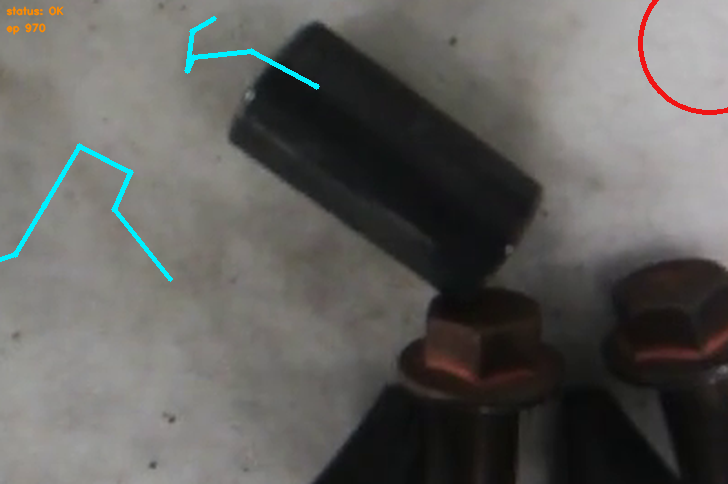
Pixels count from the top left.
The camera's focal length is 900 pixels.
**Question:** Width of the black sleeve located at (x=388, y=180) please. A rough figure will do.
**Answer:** Approximately 17 mm.

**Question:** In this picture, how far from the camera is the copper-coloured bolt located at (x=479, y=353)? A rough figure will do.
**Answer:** Approximately 104 mm.

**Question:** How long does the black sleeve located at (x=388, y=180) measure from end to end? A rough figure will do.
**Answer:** Approximately 34 mm.

